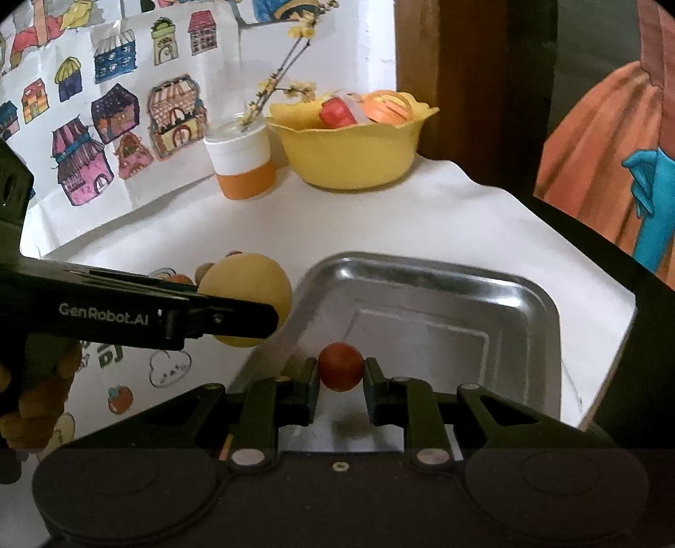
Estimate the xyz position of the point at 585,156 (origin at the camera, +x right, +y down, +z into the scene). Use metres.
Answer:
(0.429, -0.238, 0.387)

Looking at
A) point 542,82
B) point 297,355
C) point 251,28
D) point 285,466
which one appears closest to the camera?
point 285,466

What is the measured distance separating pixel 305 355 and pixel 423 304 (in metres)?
0.10

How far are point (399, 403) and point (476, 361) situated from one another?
122 mm

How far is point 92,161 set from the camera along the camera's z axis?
26.6cm

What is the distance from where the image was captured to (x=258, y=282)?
0.17 meters

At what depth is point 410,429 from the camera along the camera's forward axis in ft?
0.22

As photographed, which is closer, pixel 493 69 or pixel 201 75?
pixel 201 75

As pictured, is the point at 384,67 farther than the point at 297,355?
Yes

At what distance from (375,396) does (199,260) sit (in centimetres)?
26.9

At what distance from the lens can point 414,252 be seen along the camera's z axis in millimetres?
290

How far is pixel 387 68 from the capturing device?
402 millimetres

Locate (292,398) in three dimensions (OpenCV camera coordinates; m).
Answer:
(-0.015, 0.033, 0.094)

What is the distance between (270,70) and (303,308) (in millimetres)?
346

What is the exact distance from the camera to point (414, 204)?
1.150 feet

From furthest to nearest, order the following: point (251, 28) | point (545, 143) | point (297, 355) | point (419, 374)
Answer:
point (545, 143)
point (251, 28)
point (297, 355)
point (419, 374)

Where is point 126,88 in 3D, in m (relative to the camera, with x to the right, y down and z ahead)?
(-0.250, -0.237, 0.243)

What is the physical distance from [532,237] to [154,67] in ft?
1.58

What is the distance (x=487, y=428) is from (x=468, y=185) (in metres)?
0.39

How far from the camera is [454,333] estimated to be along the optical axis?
0.21 m

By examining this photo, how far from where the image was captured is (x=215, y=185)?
0.40 m

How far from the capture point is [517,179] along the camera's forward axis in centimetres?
54.3

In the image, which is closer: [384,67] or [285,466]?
[285,466]
